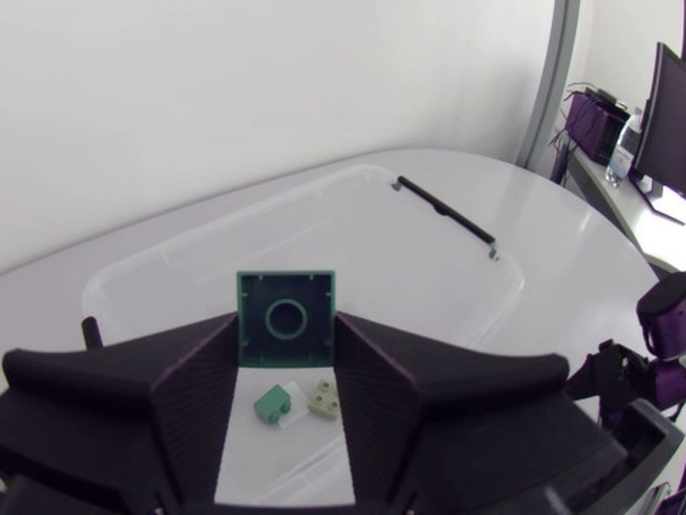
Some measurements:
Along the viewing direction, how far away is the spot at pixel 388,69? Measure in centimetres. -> 58.6 centimetres.
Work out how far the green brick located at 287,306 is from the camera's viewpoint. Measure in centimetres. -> 10.5 centimetres.
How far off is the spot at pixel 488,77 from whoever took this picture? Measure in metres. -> 0.797 metres.
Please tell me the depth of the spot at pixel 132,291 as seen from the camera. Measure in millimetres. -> 200 millimetres.
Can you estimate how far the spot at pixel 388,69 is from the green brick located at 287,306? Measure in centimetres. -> 63.7 centimetres.
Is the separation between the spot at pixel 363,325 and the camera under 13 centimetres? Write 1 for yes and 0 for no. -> 1
